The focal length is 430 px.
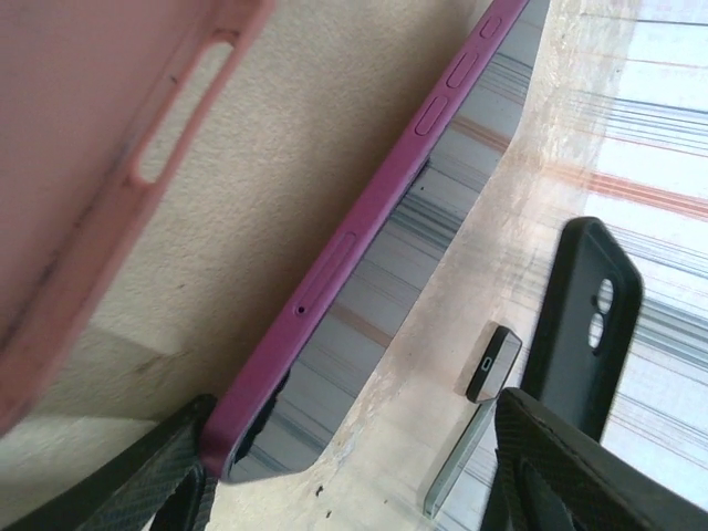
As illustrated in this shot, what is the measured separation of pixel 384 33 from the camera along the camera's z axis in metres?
0.095

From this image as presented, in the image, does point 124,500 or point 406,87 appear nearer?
point 124,500

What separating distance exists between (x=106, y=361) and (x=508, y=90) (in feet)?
0.363

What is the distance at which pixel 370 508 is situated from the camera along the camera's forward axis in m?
0.258

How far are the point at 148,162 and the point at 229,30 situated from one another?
23mm

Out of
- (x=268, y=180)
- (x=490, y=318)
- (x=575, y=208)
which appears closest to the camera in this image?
(x=268, y=180)

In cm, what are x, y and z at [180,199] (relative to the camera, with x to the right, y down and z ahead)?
(-2.7, -1.0, 7.0)

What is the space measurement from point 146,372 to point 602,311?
0.638ft

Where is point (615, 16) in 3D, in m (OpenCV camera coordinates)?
(0.176, -0.163, 0.282)

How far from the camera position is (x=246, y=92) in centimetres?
7.2

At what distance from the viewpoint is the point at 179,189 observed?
0.225ft

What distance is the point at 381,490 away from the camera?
10.42 inches

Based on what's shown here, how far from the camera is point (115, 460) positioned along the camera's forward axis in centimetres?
6.6

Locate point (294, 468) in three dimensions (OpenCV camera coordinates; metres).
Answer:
(-0.013, 0.050, 0.105)

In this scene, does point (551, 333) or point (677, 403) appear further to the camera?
point (677, 403)

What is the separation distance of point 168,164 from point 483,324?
0.296 meters

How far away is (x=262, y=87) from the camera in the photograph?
7.4 centimetres

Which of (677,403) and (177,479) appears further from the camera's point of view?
(677,403)

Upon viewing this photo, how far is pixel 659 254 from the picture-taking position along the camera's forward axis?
0.599 m

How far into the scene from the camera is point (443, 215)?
0.112 metres

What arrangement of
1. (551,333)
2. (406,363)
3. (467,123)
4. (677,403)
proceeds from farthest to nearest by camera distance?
(677,403) → (406,363) → (551,333) → (467,123)

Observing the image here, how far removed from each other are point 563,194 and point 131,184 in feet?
1.343

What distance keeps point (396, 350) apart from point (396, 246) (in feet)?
0.292
